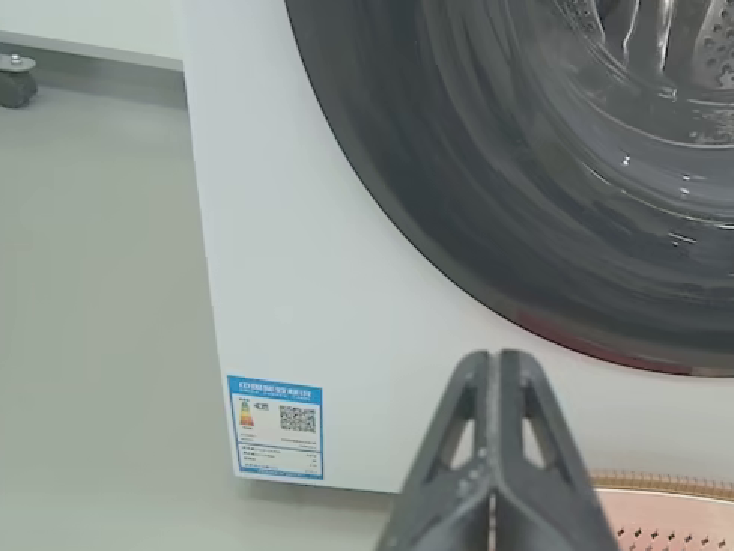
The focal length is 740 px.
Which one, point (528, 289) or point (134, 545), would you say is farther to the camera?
point (134, 545)

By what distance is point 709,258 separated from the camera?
42.1 cm

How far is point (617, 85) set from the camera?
1.355ft

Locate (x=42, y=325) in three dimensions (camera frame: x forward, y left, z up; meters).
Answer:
(0.811, 0.328, -0.054)

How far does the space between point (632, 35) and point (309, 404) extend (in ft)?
1.100

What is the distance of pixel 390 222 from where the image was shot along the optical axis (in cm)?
43.2

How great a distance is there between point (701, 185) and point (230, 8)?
277mm

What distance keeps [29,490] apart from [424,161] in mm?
460

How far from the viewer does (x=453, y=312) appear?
18.92 inches

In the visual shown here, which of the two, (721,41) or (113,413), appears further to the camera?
(113,413)

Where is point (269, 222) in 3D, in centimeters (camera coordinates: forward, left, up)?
(46.8, 5.6, 3.2)

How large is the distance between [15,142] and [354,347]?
0.790 m

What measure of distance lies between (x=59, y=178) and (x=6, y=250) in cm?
16.5

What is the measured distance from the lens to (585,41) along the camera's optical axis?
1.328 ft

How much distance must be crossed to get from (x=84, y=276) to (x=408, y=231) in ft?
1.842

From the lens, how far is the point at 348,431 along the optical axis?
0.568 meters

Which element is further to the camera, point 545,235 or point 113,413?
point 113,413

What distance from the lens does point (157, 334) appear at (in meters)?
0.816

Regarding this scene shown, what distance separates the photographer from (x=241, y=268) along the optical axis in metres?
0.492

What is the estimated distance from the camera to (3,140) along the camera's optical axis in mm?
1112

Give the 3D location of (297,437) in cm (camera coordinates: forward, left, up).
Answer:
(58.1, 5.3, -12.6)
